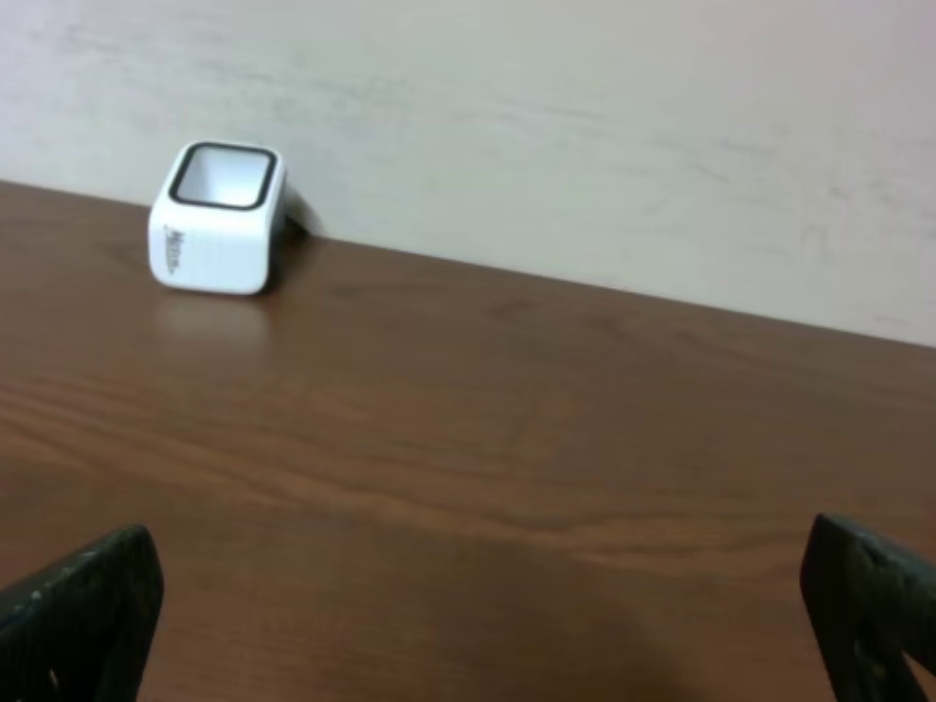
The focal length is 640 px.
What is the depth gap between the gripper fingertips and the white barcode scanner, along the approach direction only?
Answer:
38.3 cm
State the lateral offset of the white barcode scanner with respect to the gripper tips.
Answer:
18.9 cm to the left
